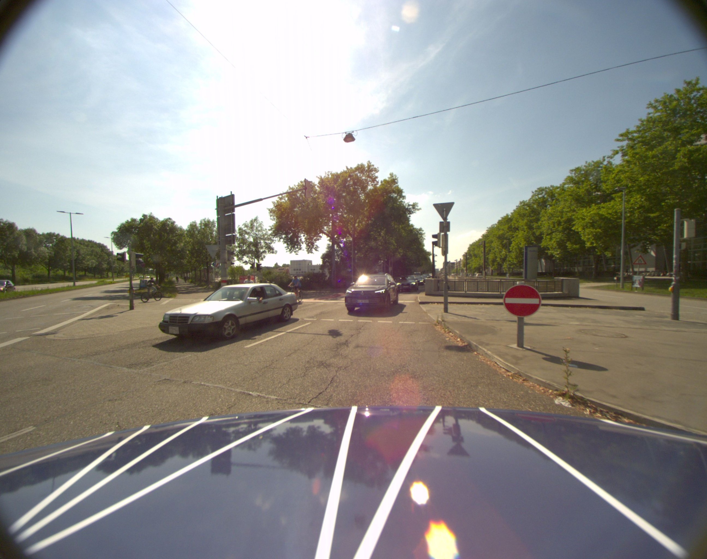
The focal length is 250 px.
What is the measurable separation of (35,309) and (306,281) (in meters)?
19.7

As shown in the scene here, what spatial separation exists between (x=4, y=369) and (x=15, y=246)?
209 ft

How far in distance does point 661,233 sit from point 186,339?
1442 inches

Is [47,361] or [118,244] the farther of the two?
[118,244]

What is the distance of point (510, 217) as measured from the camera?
61.7 m

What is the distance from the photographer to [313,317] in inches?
414

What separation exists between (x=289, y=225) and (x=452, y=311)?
80.0ft

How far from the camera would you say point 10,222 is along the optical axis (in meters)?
42.3

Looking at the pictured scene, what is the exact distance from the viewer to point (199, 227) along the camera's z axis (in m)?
33.4

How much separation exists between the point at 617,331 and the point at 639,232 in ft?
117

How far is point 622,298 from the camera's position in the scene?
1572 cm

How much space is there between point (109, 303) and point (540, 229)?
55022 mm

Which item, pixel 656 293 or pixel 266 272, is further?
pixel 266 272

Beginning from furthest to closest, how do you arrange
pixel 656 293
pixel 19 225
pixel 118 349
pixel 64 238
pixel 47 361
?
pixel 64 238
pixel 19 225
pixel 656 293
pixel 118 349
pixel 47 361

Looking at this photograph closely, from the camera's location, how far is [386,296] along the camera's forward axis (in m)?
10.8

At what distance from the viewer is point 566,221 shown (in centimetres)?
3294

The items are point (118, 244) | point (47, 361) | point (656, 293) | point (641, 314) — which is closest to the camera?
point (47, 361)

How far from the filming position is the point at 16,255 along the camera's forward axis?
144 ft

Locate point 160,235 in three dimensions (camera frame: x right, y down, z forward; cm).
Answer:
(-2083, -501, 2655)

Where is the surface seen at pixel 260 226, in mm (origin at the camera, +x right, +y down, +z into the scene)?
(-10476, -6171, 27574)

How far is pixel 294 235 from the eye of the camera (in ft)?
98.5

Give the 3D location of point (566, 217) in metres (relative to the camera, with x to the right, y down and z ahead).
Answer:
(28.38, -8.70, 33.33)

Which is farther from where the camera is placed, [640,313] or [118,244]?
[118,244]
